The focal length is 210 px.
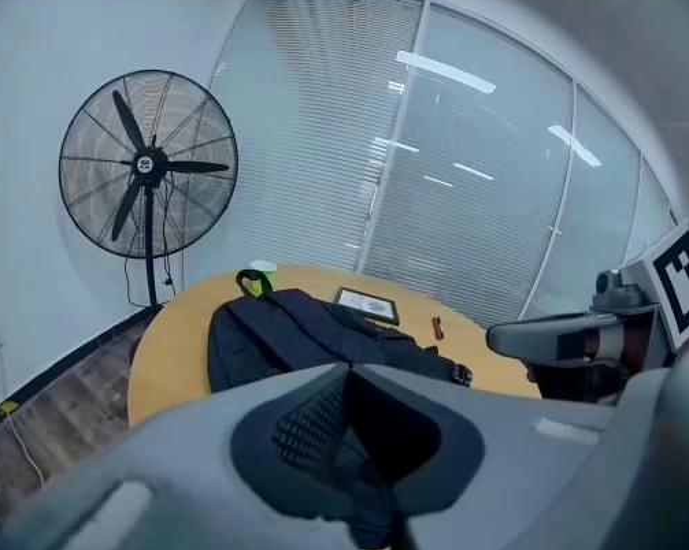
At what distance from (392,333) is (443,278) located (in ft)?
2.48

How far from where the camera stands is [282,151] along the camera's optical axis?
35.40 inches

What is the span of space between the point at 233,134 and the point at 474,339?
1.23 meters

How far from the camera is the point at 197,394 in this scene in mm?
240

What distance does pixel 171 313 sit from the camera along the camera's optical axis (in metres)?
0.37

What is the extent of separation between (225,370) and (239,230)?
96.0 centimetres

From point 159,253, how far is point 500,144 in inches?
69.68

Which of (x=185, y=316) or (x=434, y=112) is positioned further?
(x=434, y=112)

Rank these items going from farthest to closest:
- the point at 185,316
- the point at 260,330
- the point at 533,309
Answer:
1. the point at 533,309
2. the point at 185,316
3. the point at 260,330

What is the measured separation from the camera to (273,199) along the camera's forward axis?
97.2 centimetres

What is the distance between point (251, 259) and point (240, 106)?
0.84m

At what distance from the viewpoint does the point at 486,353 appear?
53.3 centimetres

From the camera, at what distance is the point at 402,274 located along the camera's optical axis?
1.05 metres

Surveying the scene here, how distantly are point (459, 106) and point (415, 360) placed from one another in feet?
3.86

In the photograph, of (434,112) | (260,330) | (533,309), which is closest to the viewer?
(260,330)

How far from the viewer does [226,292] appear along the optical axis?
514mm

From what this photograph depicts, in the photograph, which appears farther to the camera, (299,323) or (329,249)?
(329,249)

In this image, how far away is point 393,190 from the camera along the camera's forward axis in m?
0.93

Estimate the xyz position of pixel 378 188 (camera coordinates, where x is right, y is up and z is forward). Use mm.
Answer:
(163, 415, 931)

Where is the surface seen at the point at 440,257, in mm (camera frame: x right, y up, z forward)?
(498, 87, 1013)

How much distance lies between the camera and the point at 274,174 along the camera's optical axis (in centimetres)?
93.5

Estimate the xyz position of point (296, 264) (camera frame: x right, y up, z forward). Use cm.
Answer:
(-20.1, 4.3, 85.2)

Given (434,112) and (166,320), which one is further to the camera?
(434,112)
